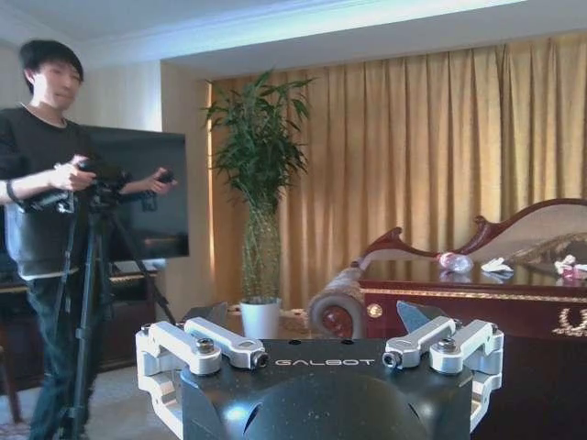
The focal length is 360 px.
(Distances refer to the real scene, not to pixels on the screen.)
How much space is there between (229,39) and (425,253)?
2.16 metres

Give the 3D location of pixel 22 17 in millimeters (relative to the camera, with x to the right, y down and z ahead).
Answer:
(-2038, -1545, 2692)

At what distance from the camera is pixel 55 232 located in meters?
1.45

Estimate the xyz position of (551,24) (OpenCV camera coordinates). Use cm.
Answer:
(183.1, -142.7, 256.2)

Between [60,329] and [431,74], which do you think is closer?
[60,329]

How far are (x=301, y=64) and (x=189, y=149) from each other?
4.131ft

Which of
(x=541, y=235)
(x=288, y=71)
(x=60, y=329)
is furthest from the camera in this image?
(x=288, y=71)

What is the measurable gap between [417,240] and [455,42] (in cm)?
161.7

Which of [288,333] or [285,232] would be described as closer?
[288,333]

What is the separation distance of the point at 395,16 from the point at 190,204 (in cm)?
221.8

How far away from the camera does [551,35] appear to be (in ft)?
9.21

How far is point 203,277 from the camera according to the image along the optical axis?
3.49 m

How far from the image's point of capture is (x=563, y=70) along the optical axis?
2836 millimetres

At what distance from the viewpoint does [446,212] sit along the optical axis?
307.5 cm

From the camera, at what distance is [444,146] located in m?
3.06

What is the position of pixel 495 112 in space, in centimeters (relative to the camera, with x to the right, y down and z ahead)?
(163.5, -91.3, 292.3)

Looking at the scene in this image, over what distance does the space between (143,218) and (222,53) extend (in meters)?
1.43

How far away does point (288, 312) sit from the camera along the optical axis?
3483 millimetres

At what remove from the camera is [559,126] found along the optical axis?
2.85 m

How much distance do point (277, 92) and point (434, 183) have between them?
1.57 metres

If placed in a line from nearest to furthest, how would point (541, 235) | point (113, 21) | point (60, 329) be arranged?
point (60, 329) → point (541, 235) → point (113, 21)

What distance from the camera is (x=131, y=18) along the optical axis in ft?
8.91

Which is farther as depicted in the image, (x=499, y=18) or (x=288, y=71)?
(x=288, y=71)
